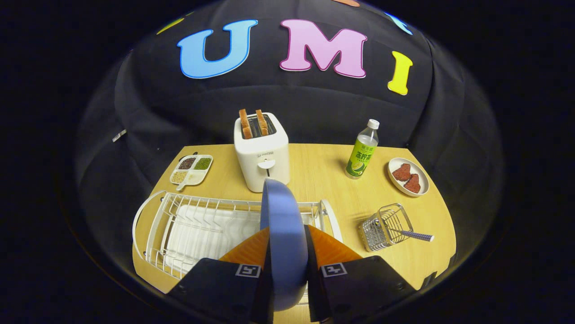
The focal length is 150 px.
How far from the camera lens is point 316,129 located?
61.7 cm

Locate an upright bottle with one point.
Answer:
[361, 150]

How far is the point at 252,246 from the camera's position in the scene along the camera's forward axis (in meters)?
0.10

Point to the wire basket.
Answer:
[387,226]

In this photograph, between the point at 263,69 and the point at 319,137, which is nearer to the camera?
the point at 263,69

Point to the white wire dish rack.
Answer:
[188, 227]

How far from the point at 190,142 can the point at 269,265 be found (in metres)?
0.74

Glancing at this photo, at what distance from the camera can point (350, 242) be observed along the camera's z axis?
0.30 m

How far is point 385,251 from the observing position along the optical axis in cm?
25.9

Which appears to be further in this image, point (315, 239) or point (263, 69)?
point (263, 69)

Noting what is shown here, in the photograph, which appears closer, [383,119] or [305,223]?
[305,223]

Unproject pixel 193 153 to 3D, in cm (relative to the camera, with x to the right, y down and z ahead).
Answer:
(-42.5, -7.4, 53.5)

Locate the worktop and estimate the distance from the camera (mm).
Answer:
(323, 176), 469 mm

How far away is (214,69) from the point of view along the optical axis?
1.176ft

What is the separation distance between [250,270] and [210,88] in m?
0.61

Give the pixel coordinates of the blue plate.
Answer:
(281, 233)

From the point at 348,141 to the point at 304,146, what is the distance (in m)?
0.26

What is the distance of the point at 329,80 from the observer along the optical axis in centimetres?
45.3

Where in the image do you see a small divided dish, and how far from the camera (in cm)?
(191,169), 44.2 cm

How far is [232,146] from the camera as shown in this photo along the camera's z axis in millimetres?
575

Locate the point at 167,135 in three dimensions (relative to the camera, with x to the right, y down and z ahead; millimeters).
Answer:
(-620, -186, 521)

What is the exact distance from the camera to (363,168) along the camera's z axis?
0.41 metres

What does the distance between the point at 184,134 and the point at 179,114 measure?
0.12 m
